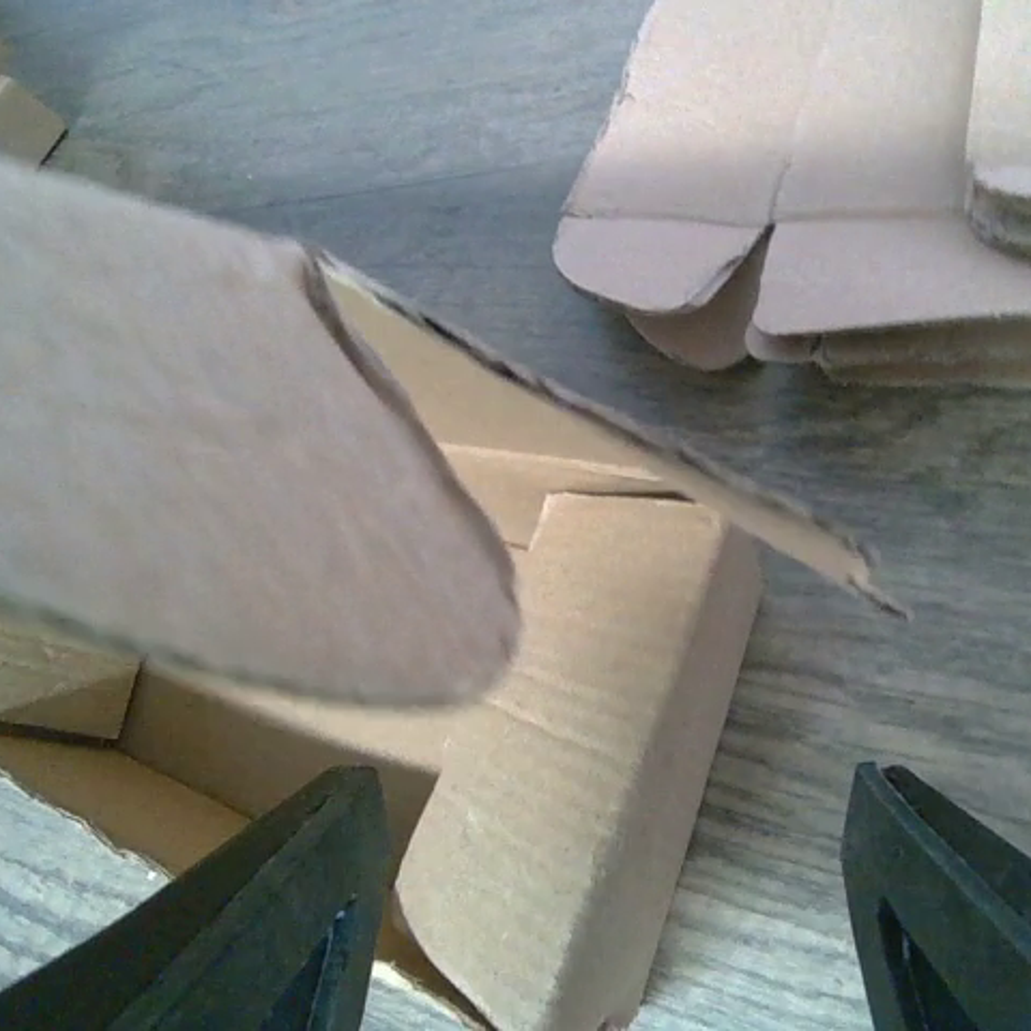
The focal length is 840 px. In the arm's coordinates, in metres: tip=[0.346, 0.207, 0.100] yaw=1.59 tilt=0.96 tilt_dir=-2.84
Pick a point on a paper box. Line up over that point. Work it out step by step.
Paper box: at (817, 177)
Where the gripper would land: (772, 868)
Offset right in the image ≈ 0.029 m
Offset up in the image ≈ 0.165 m
Image right, in the arm's axes = (cos(yaw), sin(yaw)) = (cos(1.59), sin(1.59)) = (-0.019, 1.000)
Image up, in the arm's axes = (-sin(yaw), cos(yaw)) = (-1.000, -0.019)
Move = offset right × image right + offset up × image up = 0.029 × (-0.019, 1.000) + 0.165 × (-1.000, -0.019) = (-0.166, 0.026) m
Goal = tip + move = (0.346, 0.207) + (-0.166, 0.026) = (0.180, 0.233) m
Distance to move = √((-0.166)² + 0.026²) = 0.168 m
Lined up already (within 0.02 m)? 0.168 ≥ 0.02, so no
